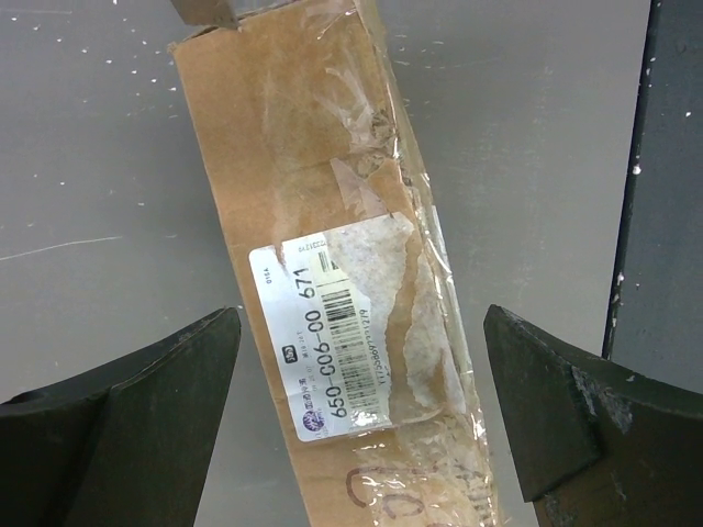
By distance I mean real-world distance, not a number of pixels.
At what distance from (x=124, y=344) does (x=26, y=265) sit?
0.074m

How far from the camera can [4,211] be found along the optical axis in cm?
24.4

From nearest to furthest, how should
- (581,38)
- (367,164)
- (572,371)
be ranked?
(572,371), (367,164), (581,38)

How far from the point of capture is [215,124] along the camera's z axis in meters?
0.153

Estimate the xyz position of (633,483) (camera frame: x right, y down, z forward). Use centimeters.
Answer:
(4.4, 3.5, 6.7)

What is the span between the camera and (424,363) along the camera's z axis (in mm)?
152

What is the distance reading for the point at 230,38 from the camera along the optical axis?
15.0 centimetres

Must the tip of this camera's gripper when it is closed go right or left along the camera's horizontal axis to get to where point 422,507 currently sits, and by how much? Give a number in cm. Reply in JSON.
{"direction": "right", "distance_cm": 2.3}

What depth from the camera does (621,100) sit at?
0.206 metres

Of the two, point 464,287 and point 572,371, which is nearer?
point 572,371

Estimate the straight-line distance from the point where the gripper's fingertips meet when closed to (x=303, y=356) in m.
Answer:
0.026

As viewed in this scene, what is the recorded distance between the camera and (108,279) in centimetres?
24.2

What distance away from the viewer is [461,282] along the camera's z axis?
22.2 cm

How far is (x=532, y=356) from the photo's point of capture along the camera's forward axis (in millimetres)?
107

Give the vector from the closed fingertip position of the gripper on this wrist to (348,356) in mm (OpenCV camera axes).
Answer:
(-4, 14, 5)

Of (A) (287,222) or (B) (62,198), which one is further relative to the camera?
(B) (62,198)

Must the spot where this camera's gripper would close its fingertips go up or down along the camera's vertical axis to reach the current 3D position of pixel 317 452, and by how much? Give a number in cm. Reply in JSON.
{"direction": "down", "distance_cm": 5.2}

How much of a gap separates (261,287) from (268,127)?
0.186 ft

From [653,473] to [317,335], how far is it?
11.0 centimetres

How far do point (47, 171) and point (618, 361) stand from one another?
0.325m

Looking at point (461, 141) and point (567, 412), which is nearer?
point (567, 412)

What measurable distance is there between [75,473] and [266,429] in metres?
0.184

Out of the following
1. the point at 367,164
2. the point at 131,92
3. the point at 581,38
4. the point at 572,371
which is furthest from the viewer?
the point at 131,92

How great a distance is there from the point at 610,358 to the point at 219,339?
19.4 cm

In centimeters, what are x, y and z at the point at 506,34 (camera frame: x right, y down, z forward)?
(7.3, -11.3, 20.9)

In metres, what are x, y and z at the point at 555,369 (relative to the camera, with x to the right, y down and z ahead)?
(0.044, 0.023, 0.094)

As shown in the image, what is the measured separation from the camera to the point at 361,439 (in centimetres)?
15.8
